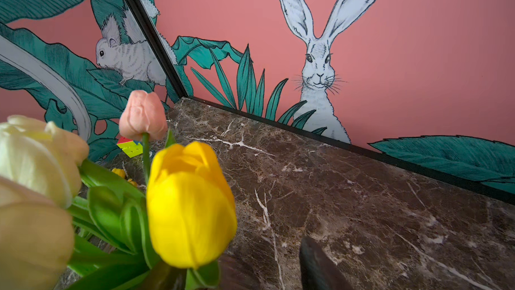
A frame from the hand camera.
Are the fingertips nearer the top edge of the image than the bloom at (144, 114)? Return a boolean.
false
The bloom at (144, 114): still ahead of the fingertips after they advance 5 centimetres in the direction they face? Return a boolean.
true
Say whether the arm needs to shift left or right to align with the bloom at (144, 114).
left
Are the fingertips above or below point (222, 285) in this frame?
above
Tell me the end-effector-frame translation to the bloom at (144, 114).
7.7 centimetres left, 3.8 centimetres up, 7.4 centimetres forward
